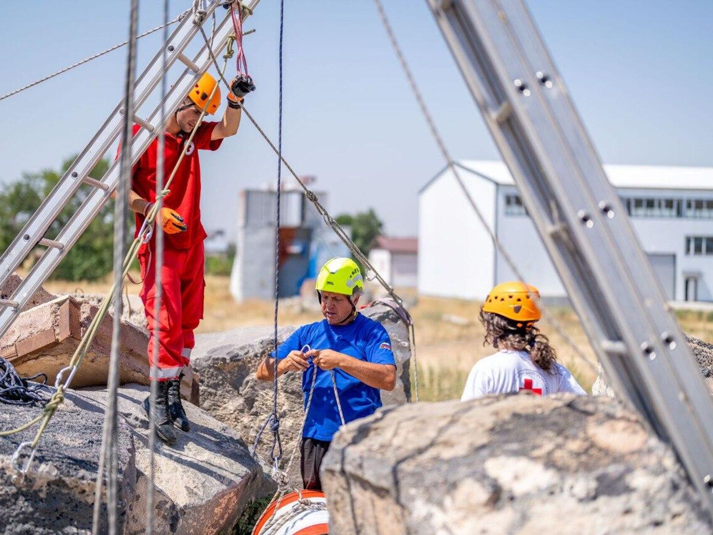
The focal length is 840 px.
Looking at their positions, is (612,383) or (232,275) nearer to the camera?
(612,383)

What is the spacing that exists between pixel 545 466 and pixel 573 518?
0.54ft

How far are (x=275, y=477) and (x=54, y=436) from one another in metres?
1.11

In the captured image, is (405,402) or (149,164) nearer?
(149,164)

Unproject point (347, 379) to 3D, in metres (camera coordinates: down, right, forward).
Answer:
(0.60, -0.05, 4.52)

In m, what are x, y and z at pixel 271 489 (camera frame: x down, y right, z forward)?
(1.51, -0.58, 5.71)

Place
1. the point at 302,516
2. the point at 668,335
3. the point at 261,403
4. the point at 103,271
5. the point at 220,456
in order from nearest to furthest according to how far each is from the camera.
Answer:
the point at 668,335 < the point at 302,516 < the point at 220,456 < the point at 261,403 < the point at 103,271

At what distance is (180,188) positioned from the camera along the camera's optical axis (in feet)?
17.1

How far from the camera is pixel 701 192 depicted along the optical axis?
39.4 m

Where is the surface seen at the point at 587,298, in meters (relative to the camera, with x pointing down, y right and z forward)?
(0.10, 0.74, 2.68)

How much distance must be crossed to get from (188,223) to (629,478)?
132 inches

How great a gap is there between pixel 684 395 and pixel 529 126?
93cm

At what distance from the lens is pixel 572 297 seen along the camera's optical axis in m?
2.70

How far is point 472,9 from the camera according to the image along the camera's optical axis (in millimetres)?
2637

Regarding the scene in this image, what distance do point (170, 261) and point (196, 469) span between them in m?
1.22

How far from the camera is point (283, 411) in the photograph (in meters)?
6.55

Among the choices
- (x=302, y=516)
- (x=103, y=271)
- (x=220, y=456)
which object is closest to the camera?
(x=302, y=516)

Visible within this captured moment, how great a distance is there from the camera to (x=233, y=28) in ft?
17.4

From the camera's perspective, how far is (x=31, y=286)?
5390mm

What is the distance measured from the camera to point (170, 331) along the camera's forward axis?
16.1 feet

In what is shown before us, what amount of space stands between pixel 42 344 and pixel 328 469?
338 cm

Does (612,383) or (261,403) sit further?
(261,403)

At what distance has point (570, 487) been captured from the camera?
2.38 metres
